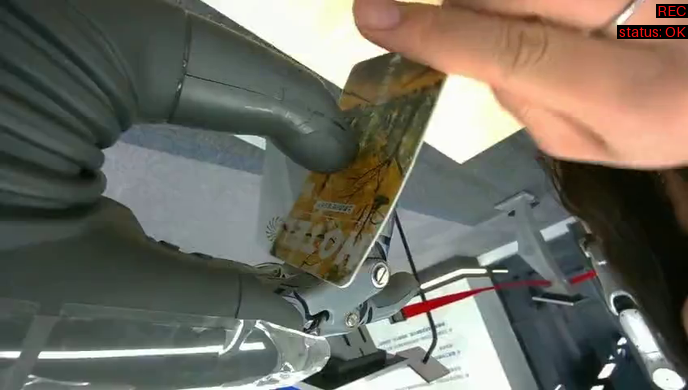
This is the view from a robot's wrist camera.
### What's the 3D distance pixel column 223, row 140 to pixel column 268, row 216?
0.50 m

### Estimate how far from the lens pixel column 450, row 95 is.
0.41 m

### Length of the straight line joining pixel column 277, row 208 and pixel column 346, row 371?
0.60 m

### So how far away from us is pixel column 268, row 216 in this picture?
1.31 m

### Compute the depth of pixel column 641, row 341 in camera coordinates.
1.38 m

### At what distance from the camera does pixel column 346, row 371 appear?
0.97 m

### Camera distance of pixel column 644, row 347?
1.37 m

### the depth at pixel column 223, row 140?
1.58 m

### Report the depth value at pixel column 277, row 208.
1.29 m

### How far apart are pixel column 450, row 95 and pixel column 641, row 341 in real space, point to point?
1.60 m

